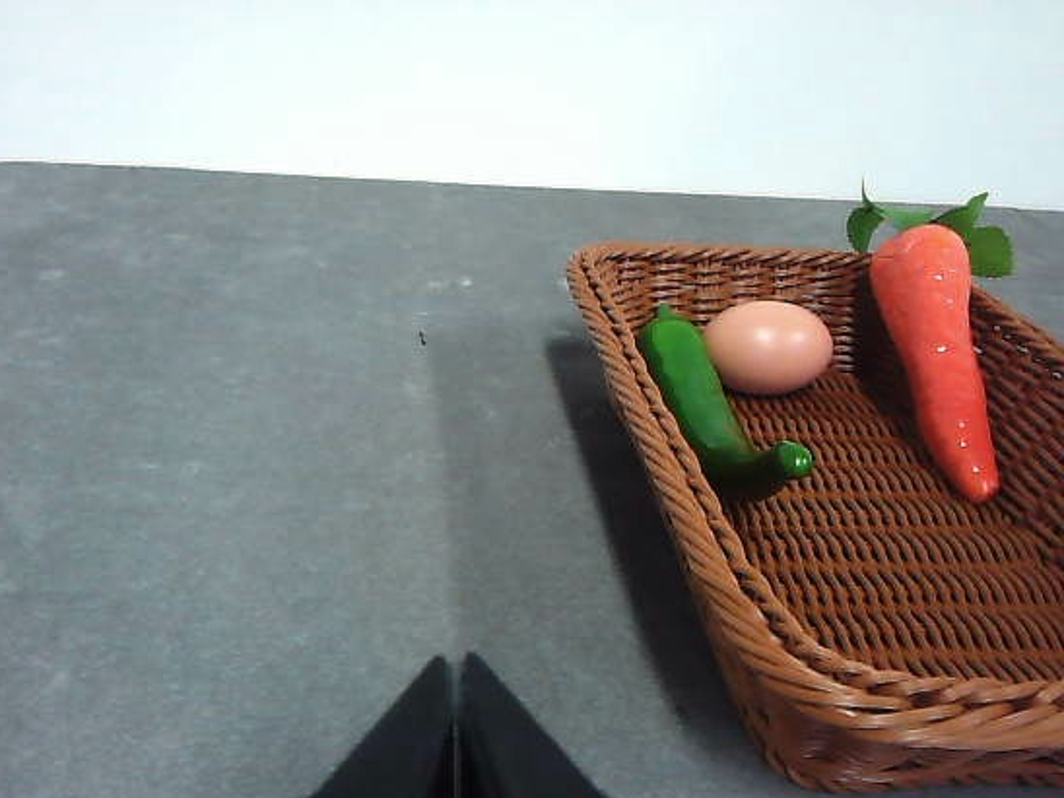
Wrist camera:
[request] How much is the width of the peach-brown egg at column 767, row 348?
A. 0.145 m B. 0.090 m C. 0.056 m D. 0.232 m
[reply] C
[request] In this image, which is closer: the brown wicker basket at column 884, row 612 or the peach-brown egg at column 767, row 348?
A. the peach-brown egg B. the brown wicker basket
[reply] B
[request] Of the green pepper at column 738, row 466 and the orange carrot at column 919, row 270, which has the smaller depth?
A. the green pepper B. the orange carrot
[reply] A
